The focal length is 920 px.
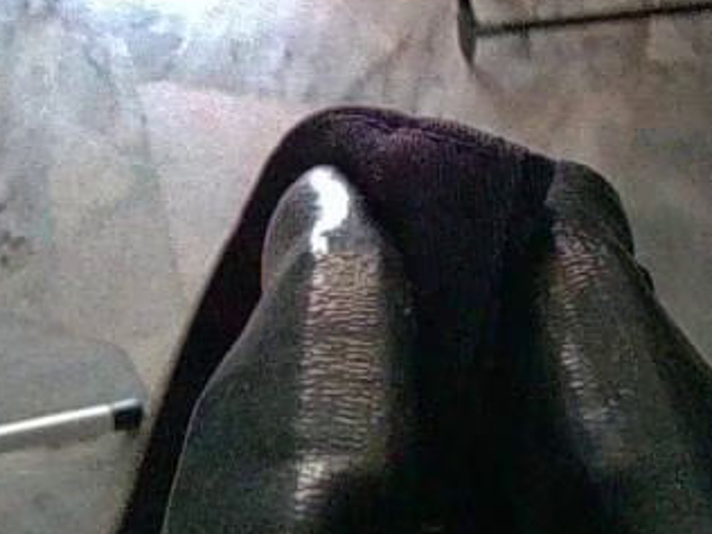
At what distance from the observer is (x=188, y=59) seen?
3.716 ft

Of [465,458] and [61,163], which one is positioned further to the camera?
[61,163]

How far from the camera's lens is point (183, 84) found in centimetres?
110.6

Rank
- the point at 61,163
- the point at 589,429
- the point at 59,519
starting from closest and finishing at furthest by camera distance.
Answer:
the point at 589,429
the point at 59,519
the point at 61,163

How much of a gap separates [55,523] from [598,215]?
0.82 meters

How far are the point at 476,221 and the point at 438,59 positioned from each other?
41.36 inches

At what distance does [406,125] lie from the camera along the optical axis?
0.08 meters

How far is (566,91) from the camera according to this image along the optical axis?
3.403ft

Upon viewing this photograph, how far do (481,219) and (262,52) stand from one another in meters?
1.10

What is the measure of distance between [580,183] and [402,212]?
0.02 meters

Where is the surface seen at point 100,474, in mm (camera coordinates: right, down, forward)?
(-226, 182, 834)

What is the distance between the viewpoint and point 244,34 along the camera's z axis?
1.15 meters

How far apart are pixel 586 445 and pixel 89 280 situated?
0.94 m

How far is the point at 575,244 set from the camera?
2.87 inches

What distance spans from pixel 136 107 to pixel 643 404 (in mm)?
1088

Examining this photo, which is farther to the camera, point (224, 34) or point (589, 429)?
point (224, 34)

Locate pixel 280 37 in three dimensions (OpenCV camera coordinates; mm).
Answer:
(-97, -294, 1143)

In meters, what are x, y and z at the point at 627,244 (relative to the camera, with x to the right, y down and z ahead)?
(0.023, -0.002, 0.077)

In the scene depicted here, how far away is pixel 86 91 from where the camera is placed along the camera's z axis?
111.5cm

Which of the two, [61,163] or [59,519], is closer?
[59,519]

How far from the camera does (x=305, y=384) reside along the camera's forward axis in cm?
6.3

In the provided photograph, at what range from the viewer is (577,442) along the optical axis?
62 millimetres

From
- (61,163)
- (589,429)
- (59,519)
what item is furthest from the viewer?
(61,163)
